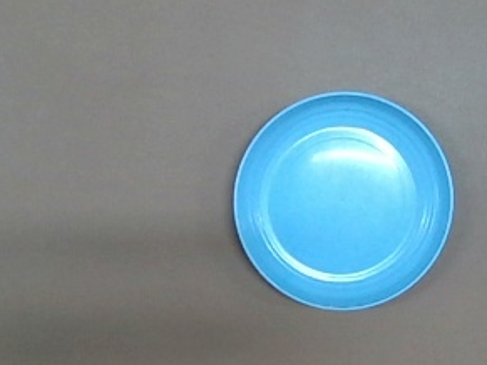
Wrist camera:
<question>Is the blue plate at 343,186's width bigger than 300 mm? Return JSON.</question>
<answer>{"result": false}</answer>
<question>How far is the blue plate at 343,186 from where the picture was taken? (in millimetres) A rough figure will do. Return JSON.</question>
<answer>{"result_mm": 598}</answer>
